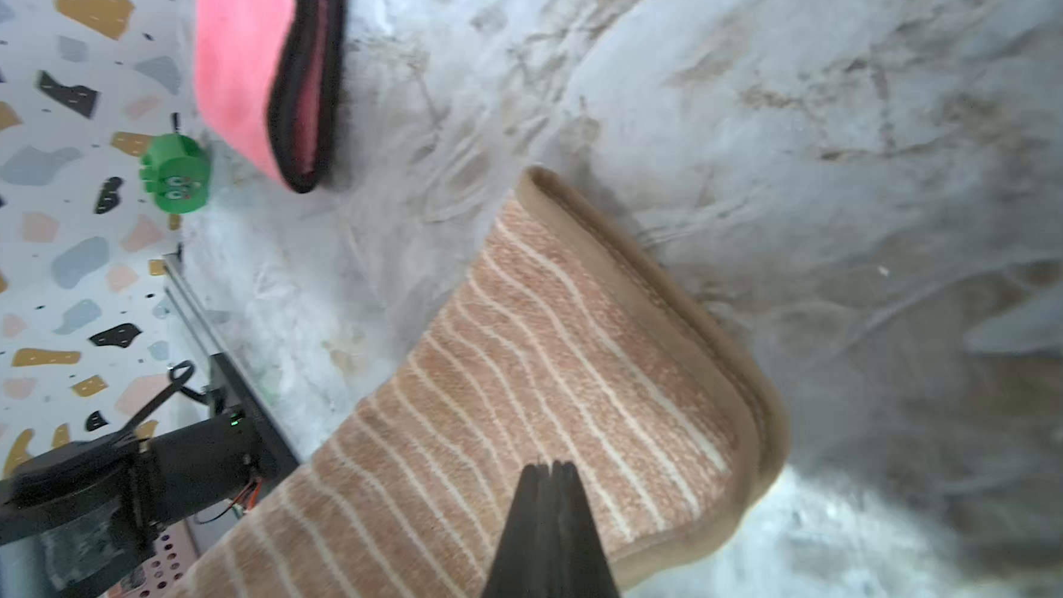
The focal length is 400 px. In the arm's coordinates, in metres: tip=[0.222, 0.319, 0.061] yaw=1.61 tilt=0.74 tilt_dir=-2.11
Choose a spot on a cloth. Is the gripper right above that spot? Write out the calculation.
Cloth: at (569, 360)
Going straight down, the gripper lands at: (627, 423)
Offset right in the picture ≈ -0.021 m
Offset up in the picture ≈ 0.015 m
Picture right, in the arm's axes = (cos(yaw), sin(yaw)) = (cos(1.61), sin(1.61)) = (-0.039, 0.999)
Picture up, in the arm's axes = (-sin(yaw), cos(yaw)) = (-0.999, -0.039)
Move = offset right × picture right + offset up × picture up = -0.021 × (-0.039, 0.999) + 0.015 × (-0.999, -0.039) = (-0.014, -0.022) m
Goal = tip + move = (0.222, 0.319) + (-0.014, -0.022) = (0.208, 0.297) m
Distance to move = √((-0.014)² + (-0.022)²) = 0.026 m
Lined up (within 0.02 m)? 0.026 ≥ 0.02, so no
